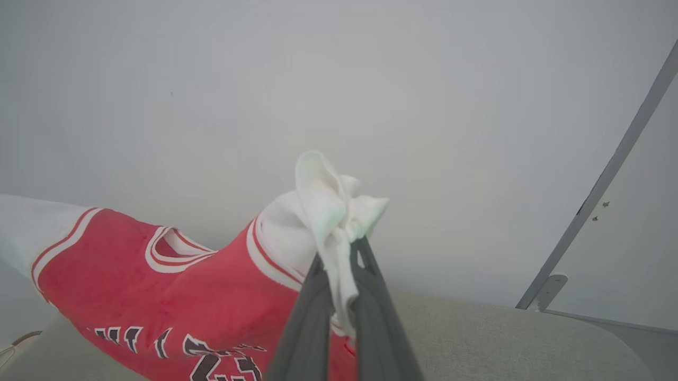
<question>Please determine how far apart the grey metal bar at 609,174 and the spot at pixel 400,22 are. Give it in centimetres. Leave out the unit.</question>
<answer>42.1</answer>
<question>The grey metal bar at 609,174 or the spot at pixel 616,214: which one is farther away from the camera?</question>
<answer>spot at pixel 616,214</answer>
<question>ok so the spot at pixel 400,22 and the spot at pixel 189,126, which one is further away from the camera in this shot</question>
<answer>spot at pixel 189,126</answer>
